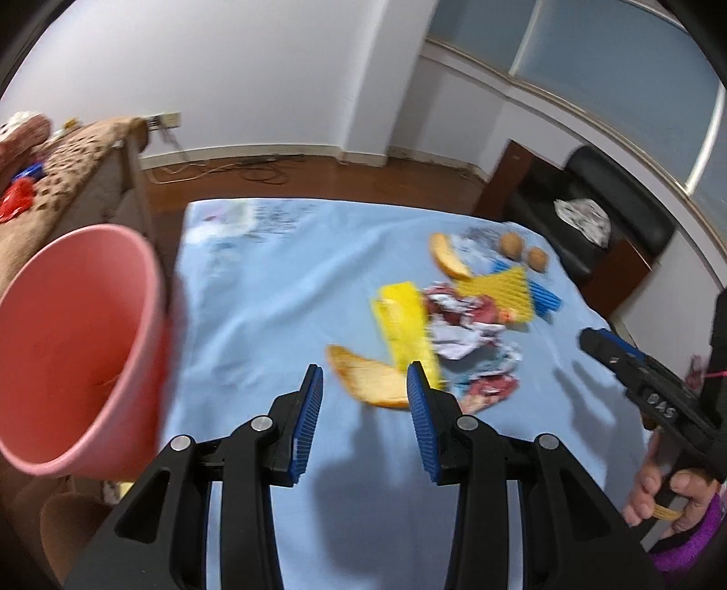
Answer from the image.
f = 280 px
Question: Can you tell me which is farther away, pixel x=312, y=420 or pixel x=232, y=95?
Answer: pixel x=232, y=95

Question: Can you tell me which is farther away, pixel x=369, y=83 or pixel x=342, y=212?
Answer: pixel x=369, y=83

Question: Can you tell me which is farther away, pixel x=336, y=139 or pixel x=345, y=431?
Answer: pixel x=336, y=139

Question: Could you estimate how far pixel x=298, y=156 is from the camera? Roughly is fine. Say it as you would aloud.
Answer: one hundred fifty-three centimetres

